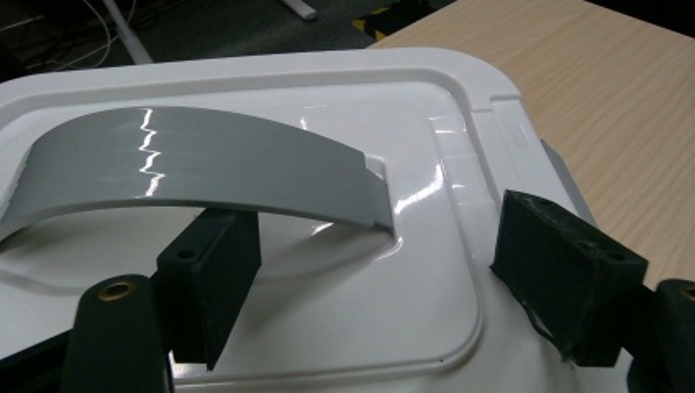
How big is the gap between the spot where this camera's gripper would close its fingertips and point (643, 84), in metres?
0.378

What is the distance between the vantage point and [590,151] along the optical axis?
29.5 cm

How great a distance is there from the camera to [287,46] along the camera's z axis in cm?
156.1

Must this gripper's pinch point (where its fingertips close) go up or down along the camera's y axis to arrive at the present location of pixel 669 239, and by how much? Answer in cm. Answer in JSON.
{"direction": "down", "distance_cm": 2.3}

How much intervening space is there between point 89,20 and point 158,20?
0.286 meters

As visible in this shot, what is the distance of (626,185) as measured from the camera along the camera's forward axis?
273 millimetres

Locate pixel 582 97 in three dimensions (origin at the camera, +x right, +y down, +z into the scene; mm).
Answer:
(223, -94, 335)

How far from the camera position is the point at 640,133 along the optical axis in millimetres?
305

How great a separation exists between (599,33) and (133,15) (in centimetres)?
206.2

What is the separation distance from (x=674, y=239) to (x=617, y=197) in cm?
4.3

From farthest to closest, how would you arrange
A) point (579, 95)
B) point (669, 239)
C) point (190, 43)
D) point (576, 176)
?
point (190, 43) > point (579, 95) > point (576, 176) > point (669, 239)

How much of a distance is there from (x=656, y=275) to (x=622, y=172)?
89 millimetres

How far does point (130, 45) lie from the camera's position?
1.543 meters

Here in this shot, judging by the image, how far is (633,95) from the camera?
13.10 inches

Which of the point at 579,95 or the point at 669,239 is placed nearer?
the point at 669,239

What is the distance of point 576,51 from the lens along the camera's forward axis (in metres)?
0.378

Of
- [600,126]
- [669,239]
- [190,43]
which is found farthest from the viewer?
[190,43]

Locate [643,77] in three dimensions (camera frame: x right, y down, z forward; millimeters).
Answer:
(292, -118, 348)

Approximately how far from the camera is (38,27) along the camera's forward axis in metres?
1.639

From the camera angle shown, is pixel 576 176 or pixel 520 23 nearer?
pixel 576 176

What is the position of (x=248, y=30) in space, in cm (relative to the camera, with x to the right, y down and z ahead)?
(-46.5, -78.1, 165.9)

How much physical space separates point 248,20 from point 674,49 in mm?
1722

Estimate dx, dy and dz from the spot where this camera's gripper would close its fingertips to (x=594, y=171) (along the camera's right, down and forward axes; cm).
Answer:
(18.8, -2.8, 16.9)

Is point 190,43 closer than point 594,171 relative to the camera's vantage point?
No

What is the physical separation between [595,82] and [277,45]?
1.461 meters

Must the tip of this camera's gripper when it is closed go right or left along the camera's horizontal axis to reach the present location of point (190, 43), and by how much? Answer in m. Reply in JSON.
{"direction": "left", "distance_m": 0.722}

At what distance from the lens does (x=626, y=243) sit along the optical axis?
0.802 ft
